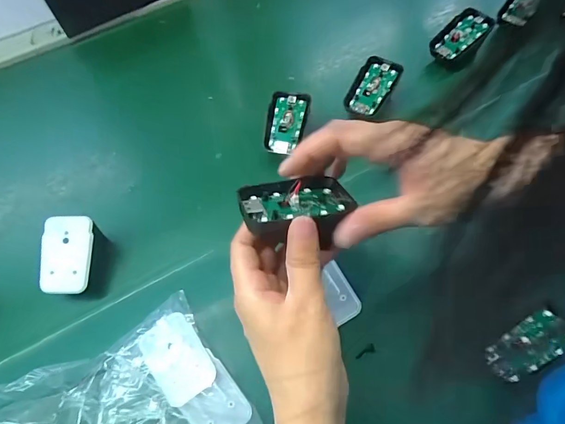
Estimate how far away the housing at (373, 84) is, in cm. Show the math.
Edges: (387, 60), (355, 117)
Physical size ≈ 7.4 cm
Size in pixels = √((387 - 355)² + (117 - 60)²) = 65 px
Focal length ≈ 360 px
Depth = focal length × physical size / size in pixels = 360 × 7.4 / 65 = 41.0 cm
